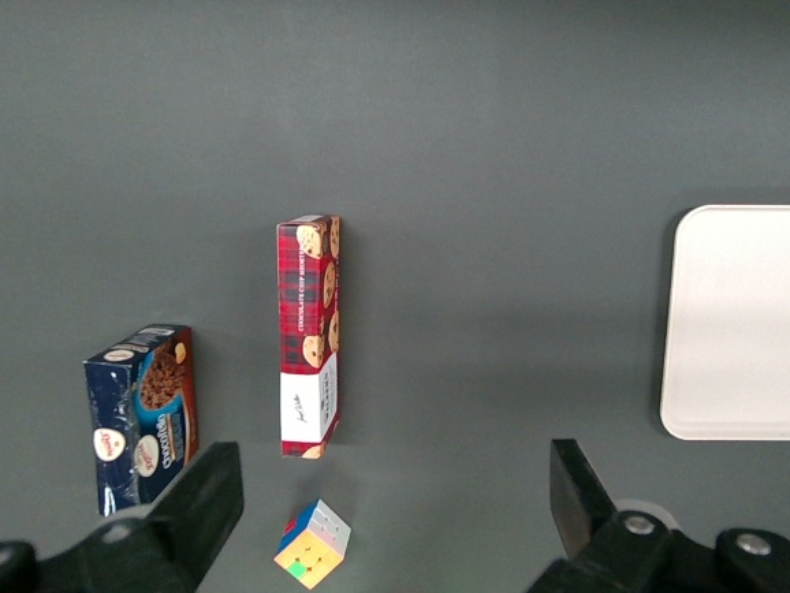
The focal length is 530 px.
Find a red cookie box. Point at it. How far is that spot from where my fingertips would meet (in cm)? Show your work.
Where the fingertips would meet: pixel (391, 441), depth ≈ 16.3 cm
Red cookie box: pixel (306, 335), depth ≈ 49.5 cm
Ahead = object depth - fingertip depth = 49.5 - 16.3 = 33.2 cm
Right of the fingertips ≈ -10.3 cm
Down from the fingertips ≈ 0.7 cm
Distance = √(ahead² + right² + down²) = √(33.2² + (-10.3)² + 0.7²) = 34.8 cm
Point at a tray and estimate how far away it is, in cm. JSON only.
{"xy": [767, 321], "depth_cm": 58.1}
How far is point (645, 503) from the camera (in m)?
0.624
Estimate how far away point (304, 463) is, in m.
0.617
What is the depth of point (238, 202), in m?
0.564
